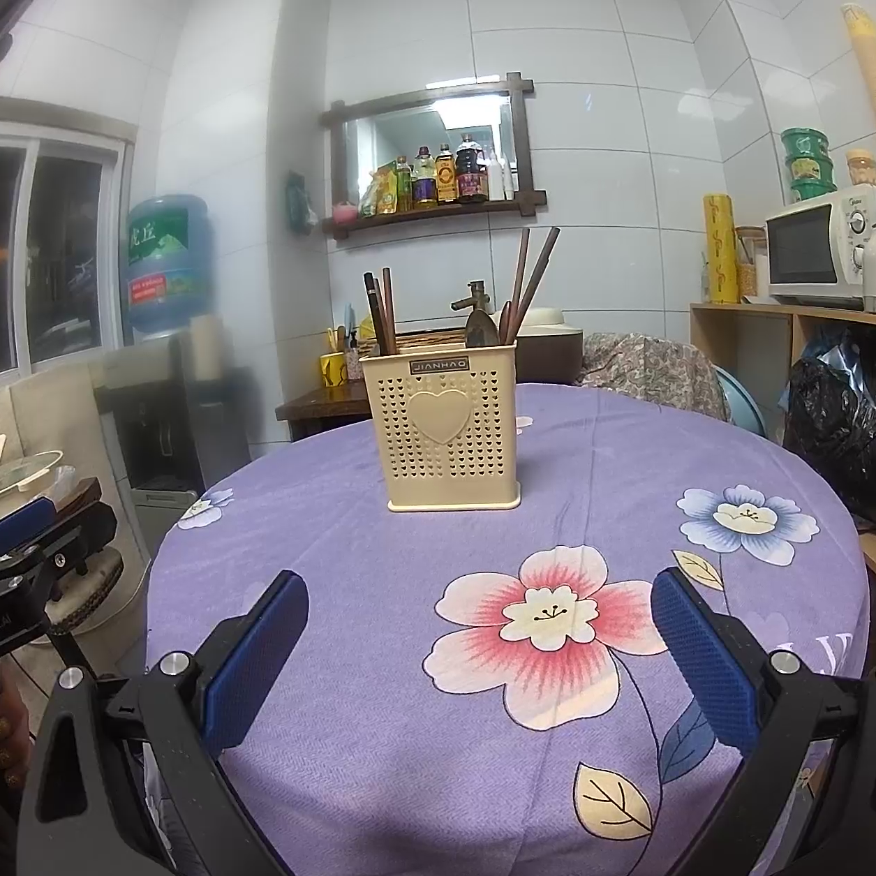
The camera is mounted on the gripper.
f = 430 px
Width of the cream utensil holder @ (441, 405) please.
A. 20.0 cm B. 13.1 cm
B
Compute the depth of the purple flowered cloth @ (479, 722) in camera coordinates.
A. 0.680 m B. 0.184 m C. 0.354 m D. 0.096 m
B
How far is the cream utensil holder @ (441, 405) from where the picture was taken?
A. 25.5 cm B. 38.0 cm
B
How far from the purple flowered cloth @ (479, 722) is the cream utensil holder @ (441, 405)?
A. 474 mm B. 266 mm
B
